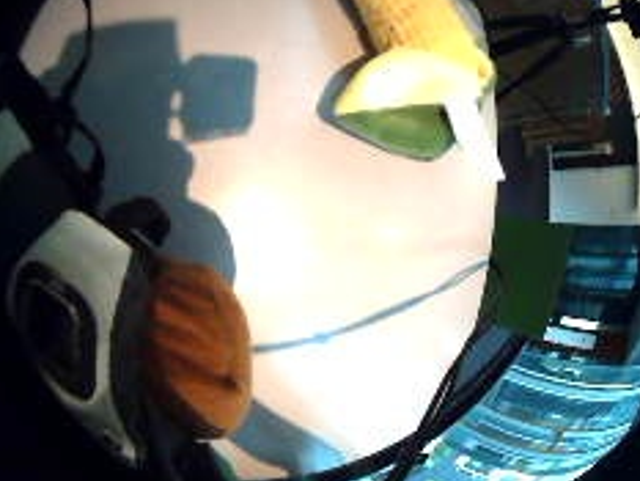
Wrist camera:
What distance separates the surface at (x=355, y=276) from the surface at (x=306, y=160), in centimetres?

8.5 centimetres.

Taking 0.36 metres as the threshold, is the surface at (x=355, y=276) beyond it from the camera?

No.

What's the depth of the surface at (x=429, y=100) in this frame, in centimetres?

9.3 centimetres.

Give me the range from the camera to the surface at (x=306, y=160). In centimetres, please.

11.5 centimetres.

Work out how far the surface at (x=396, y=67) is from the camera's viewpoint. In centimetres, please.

8.4 centimetres.

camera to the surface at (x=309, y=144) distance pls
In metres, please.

0.113 metres.

